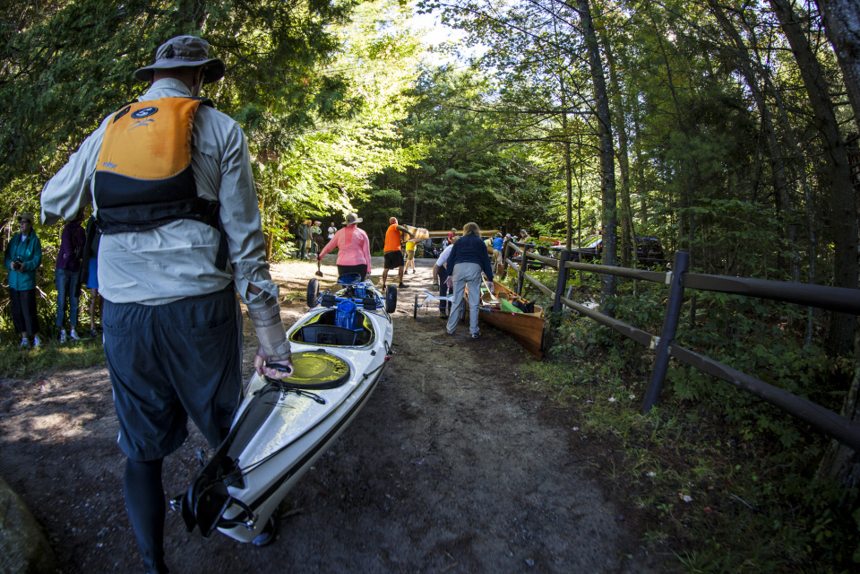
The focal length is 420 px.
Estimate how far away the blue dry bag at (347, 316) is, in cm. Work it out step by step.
Opposite edges: (347, 299), (348, 329)
Real span: about 32.4 cm
Span in pixels = sqrt((348 - 347)^2 + (329 - 299)^2) = 30 px
Distance = focal length * real span / span in pixels = 420 * 32.4 / 30 = 453.6 cm
